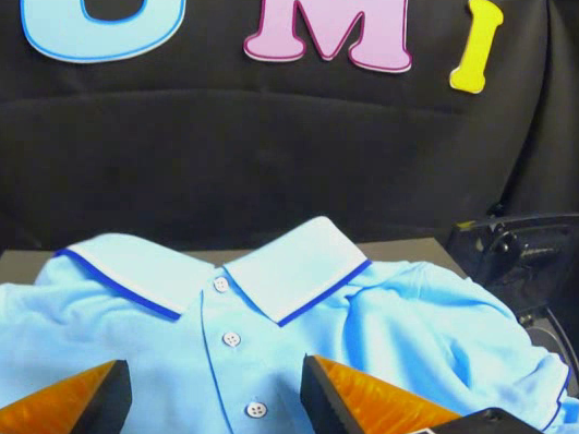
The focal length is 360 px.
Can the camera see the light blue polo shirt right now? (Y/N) Y
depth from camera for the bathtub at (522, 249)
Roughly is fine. I can't see the bathtub here.
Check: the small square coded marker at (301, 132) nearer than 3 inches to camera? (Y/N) No small square coded marker in view, so I can't say.
